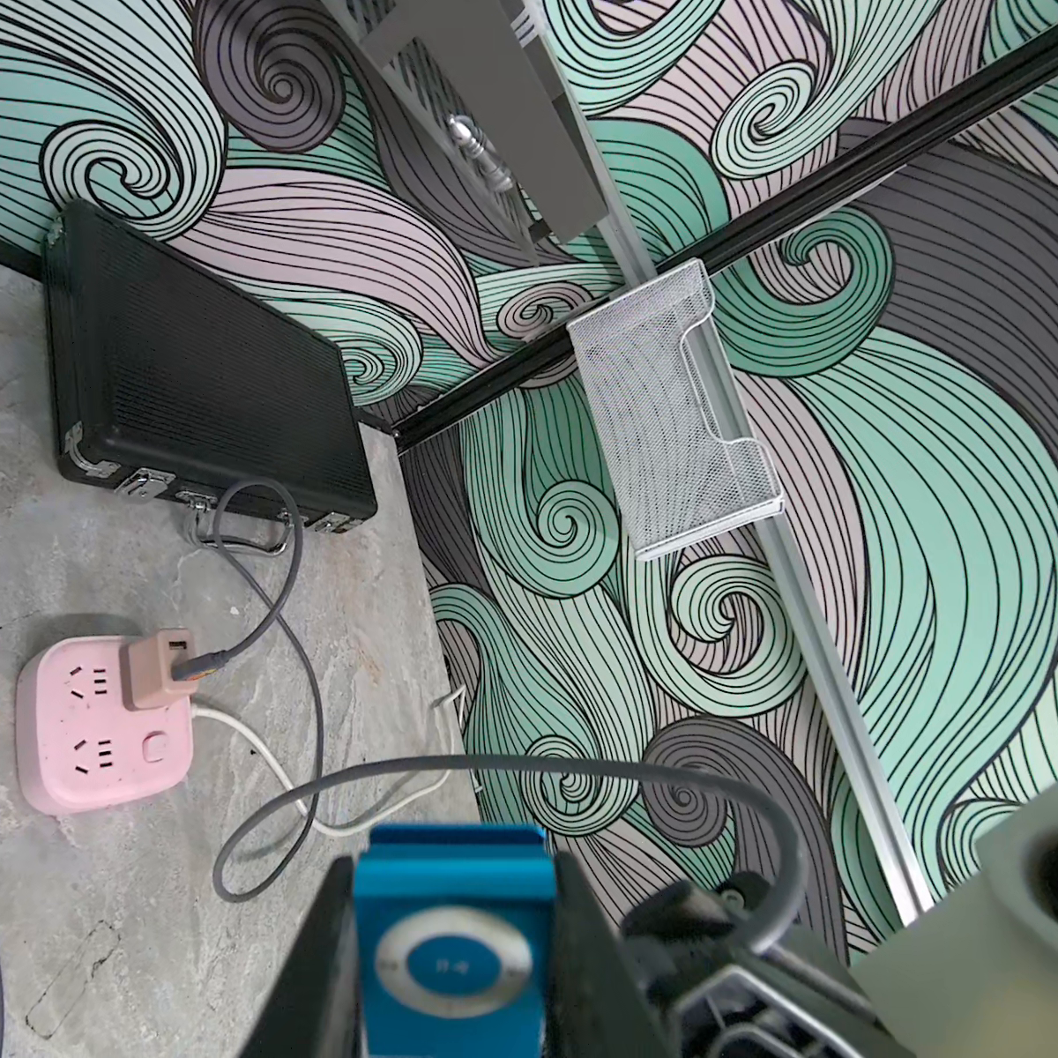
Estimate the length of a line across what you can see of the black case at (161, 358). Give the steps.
Physical size ~ 28.1 cm
Opposite edges: (49, 338), (348, 391)
Size in pixels = sqrt((348 - 49)**2 + (391 - 338)**2) = 304 px
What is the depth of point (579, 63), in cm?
46.7
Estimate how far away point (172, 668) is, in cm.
36.9
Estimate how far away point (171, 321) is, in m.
0.484
